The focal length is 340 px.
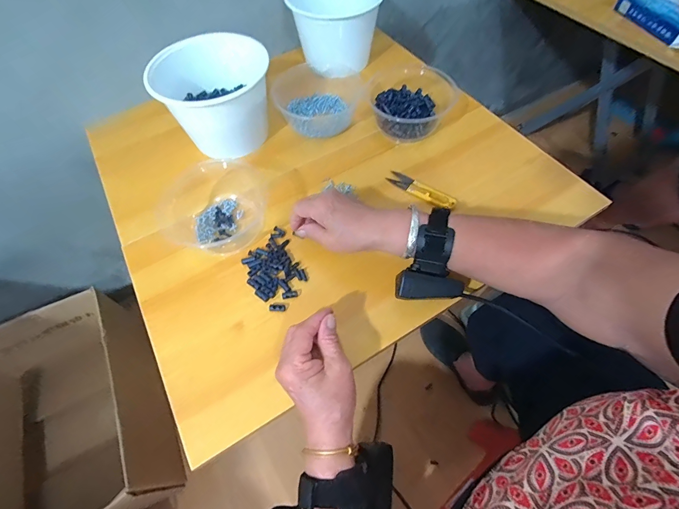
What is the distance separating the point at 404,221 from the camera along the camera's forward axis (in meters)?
0.352

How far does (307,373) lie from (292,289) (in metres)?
0.129

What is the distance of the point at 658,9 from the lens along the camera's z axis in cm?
54.6

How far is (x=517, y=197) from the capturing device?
17.94 inches

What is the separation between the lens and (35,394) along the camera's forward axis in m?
0.758

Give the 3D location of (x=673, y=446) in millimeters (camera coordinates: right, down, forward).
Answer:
(183, 105, 184)

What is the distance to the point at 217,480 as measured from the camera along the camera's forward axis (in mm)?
699

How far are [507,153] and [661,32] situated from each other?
0.357 metres

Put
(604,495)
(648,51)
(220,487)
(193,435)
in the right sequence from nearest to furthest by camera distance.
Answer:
(604,495), (193,435), (648,51), (220,487)

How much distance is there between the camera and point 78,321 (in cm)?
75.4

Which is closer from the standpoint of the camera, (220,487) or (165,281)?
(165,281)

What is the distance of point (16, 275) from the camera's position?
69.1 cm

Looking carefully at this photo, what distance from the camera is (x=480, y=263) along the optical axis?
33.8cm

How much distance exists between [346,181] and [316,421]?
0.322 metres

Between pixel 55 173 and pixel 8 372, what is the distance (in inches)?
17.60

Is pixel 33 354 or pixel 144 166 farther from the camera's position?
pixel 33 354

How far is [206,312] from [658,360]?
1.363 feet

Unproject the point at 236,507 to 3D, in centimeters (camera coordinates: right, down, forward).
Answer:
(-20.7, 51.0, 68.1)

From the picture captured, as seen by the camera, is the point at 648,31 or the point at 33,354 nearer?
the point at 648,31

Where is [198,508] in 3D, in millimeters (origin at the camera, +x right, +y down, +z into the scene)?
(-282, 509, 676)

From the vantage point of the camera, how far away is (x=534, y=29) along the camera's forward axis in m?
0.835

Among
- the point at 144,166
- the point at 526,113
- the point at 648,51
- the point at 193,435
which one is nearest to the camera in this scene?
the point at 193,435

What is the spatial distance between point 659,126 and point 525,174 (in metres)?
0.792
